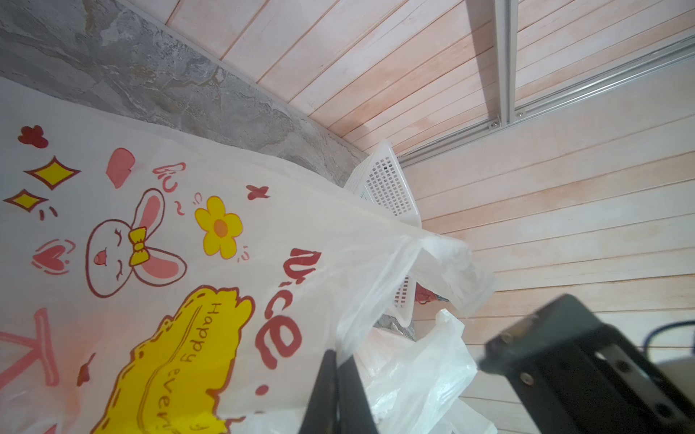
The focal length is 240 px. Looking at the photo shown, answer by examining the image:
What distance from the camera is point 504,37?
40.3 centimetres

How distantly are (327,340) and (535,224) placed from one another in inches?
30.29

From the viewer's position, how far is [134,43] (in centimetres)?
27.7

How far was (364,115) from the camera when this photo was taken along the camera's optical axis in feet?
1.979

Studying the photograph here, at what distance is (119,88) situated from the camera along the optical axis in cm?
25.5

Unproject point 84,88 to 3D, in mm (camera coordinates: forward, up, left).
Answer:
(232, 120, 245)

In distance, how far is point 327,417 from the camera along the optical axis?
2.47 inches

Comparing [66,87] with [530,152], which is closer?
[66,87]

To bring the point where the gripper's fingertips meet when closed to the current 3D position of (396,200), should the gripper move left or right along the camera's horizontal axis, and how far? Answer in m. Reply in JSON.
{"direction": "right", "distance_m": 0.151}

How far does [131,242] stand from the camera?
172 mm

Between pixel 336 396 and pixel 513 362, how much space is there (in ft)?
0.407

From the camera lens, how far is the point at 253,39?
0.376 metres

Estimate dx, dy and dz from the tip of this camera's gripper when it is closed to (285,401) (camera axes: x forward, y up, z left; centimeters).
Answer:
(1.1, -2.3, 2.5)

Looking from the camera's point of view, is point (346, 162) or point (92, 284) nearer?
point (92, 284)

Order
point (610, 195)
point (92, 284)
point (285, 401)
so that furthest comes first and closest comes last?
point (610, 195), point (92, 284), point (285, 401)

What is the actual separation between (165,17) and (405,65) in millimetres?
398

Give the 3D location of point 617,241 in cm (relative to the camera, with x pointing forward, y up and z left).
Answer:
(57.6, -4.3, -65.6)

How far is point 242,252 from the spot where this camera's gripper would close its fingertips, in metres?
0.104

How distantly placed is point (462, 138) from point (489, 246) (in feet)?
1.033

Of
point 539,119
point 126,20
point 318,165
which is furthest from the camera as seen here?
point 539,119

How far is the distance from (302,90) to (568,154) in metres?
0.688

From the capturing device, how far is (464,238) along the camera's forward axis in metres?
0.755

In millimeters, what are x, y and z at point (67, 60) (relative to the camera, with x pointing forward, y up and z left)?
(227, 142, 255)

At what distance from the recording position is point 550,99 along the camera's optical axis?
0.632 m

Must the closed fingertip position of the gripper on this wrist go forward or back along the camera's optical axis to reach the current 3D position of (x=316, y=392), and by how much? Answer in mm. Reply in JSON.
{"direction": "back", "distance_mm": 24}

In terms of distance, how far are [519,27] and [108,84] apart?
0.633m

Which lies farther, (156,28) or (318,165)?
(318,165)
